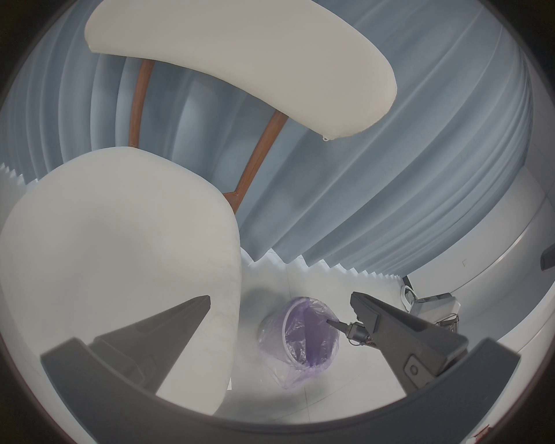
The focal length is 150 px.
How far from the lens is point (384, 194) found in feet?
1.768

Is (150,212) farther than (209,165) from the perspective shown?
No

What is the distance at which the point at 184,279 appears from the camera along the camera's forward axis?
0.157 m

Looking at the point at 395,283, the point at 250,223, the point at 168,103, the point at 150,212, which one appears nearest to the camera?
the point at 150,212

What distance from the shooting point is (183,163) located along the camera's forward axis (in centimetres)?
36.0

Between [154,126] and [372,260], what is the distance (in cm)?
140.4

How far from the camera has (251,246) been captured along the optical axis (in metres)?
0.659

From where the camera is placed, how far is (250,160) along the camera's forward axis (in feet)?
0.984

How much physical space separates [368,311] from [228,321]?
0.503 ft

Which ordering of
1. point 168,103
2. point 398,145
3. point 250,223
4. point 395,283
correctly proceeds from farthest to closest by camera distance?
point 395,283, point 250,223, point 398,145, point 168,103

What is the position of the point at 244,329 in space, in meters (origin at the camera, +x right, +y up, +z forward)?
(-0.130, -0.419, 0.506)

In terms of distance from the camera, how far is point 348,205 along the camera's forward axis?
1.652ft

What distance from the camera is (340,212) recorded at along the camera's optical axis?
53.0cm

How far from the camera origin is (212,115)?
29.1cm

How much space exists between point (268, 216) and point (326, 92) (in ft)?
1.446

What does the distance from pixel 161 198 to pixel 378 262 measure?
137.5 cm

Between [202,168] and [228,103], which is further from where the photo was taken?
[202,168]

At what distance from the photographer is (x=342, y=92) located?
0.403 ft

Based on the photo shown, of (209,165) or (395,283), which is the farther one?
(395,283)

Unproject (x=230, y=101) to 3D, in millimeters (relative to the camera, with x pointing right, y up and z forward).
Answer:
(-115, 300, 301)

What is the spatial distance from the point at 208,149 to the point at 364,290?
139.5cm

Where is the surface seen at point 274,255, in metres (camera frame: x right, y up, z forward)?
(-0.015, -0.184, 0.811)

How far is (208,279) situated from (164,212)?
0.117 m
